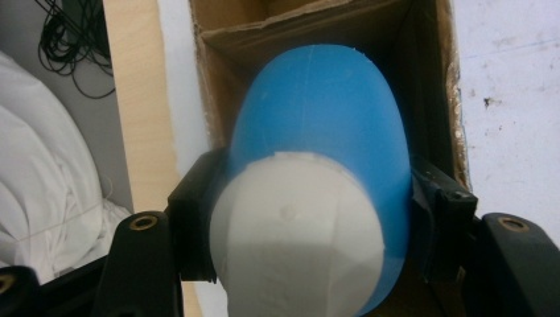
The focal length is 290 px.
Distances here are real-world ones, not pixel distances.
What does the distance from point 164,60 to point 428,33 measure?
0.975 ft

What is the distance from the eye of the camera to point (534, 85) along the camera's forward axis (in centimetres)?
23.2

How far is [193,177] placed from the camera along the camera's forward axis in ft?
0.28

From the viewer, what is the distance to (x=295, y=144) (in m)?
0.07

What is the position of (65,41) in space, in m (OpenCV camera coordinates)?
(-0.868, -0.474, 1.149)

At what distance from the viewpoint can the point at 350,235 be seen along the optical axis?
6.3 centimetres

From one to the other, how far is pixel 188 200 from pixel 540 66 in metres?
0.29

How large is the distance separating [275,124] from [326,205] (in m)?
0.03

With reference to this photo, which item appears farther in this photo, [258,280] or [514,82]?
[514,82]

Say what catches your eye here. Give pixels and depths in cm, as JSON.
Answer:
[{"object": "blue-and-white bottle", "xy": [317, 164], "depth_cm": 7.0}]

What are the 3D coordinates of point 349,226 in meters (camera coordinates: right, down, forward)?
(0.015, 0.015, 0.064)

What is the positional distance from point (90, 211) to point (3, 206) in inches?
16.12

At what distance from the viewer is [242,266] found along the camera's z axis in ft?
0.21

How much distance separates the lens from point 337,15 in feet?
0.40

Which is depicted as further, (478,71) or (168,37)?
(168,37)

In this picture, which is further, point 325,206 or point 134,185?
point 134,185

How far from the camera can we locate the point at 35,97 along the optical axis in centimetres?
114.7

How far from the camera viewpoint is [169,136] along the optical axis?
334 millimetres
